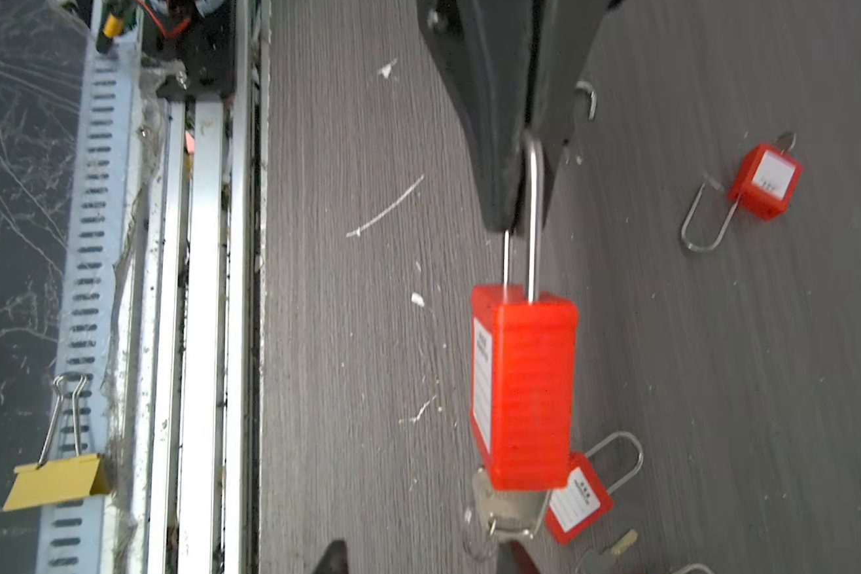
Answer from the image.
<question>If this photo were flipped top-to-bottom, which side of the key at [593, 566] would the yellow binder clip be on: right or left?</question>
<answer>Left.</answer>
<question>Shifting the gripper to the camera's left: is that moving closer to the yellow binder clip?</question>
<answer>Yes.</answer>
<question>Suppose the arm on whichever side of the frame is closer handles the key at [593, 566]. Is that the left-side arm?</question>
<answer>No.</answer>
